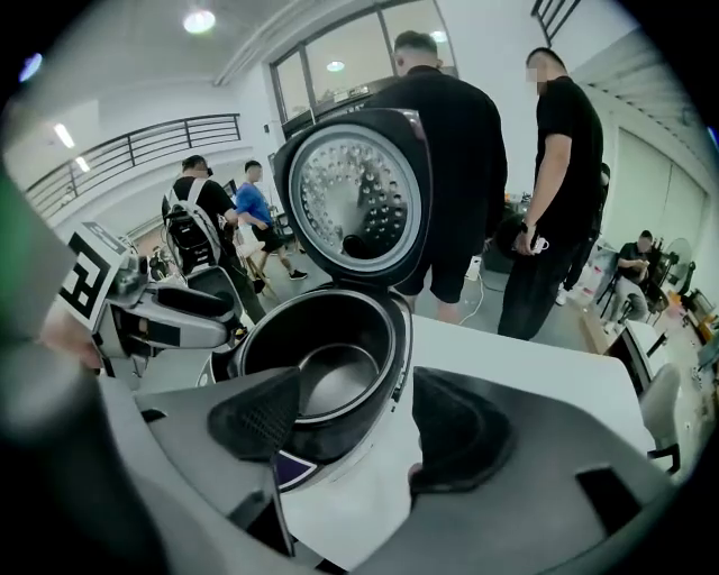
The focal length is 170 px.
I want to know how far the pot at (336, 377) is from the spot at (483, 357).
357 mm.
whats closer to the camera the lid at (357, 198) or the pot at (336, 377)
The lid.
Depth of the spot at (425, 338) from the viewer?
428 mm.
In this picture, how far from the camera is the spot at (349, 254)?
311 mm.
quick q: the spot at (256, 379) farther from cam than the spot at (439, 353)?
Nope.
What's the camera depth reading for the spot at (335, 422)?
149 mm.
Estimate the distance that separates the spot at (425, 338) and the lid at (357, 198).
383 mm.
